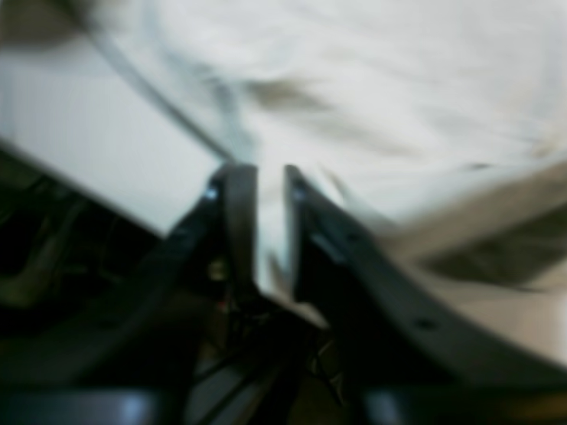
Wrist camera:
Am I right that the point at (533, 151) is closer to the camera than the point at (144, 43), or not? Write 1 for yes and 0 for no.
Answer: 1
Need depth of the point at (69, 161) from the camera. [centimetres]
Answer: 24.2
How far back from the lens is the point at (133, 125)? [centimetres]
Answer: 24.2
How far into the scene is the point at (380, 39), counting from the camera? [centimetres]
Answer: 22.3
So how far is the point at (556, 52) from the point at (139, 162)? [centimetres]
Answer: 28.1
